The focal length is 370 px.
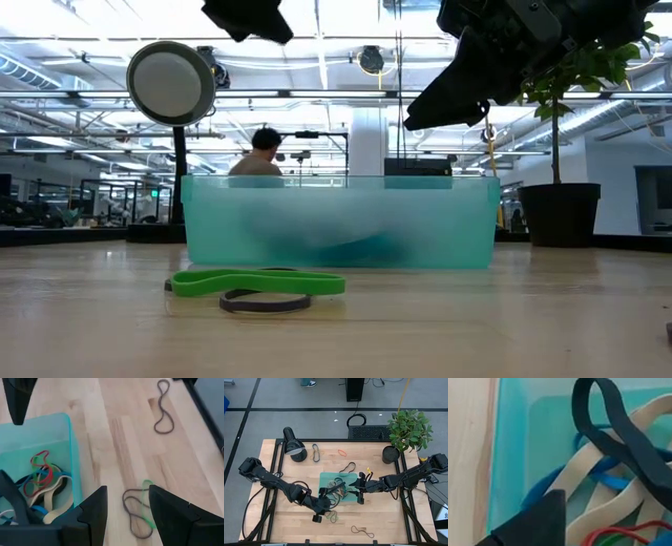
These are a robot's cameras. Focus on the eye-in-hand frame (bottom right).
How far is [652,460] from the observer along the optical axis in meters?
0.201

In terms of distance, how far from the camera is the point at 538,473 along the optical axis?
0.272m

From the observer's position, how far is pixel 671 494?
0.188m

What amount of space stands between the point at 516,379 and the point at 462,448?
6.9cm

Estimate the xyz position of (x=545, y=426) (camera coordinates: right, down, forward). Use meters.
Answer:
(-0.011, -0.030, 0.297)

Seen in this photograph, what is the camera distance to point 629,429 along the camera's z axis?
214mm

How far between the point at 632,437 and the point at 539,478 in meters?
0.085

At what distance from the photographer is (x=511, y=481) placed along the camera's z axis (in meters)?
0.248

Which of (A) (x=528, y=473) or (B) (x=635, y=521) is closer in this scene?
(B) (x=635, y=521)

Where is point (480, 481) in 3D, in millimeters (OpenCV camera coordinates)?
(-58, 14, 273)

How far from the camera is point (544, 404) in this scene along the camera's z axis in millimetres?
311

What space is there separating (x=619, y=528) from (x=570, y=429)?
3.98 inches

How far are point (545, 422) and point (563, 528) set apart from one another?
0.677 ft

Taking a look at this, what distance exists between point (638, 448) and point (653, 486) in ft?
0.080

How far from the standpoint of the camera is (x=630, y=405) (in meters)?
0.302

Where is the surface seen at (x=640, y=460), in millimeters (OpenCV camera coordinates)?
(46, -1, 202)

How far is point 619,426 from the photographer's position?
21.5cm

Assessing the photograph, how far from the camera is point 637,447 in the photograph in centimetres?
20.7

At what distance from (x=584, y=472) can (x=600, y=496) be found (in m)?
0.019
